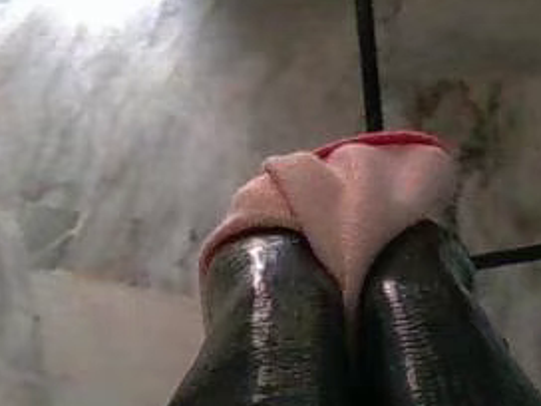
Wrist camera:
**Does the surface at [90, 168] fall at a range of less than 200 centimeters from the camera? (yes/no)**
yes

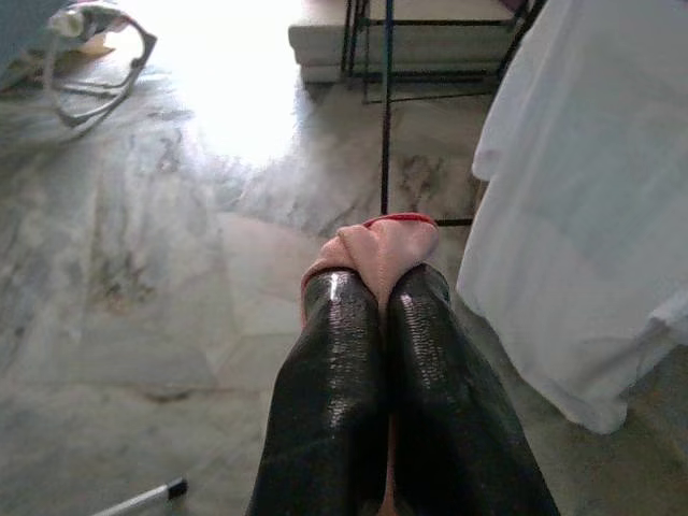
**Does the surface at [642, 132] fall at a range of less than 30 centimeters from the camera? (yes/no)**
no

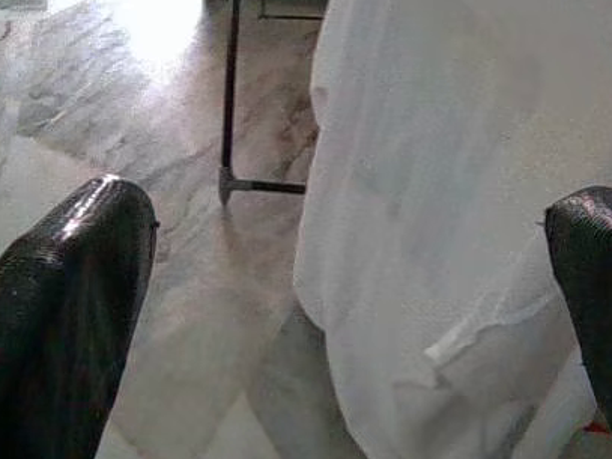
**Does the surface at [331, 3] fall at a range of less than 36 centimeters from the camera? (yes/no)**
no

